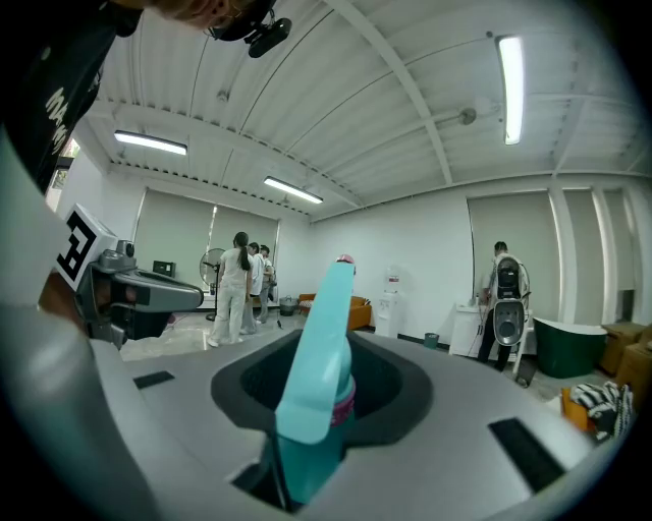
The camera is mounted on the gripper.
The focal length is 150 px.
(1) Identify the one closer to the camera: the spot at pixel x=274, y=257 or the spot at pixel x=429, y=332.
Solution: The spot at pixel x=429, y=332
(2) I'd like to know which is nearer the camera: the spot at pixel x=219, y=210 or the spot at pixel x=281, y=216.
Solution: The spot at pixel x=219, y=210
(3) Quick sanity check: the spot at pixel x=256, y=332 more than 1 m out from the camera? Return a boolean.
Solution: True
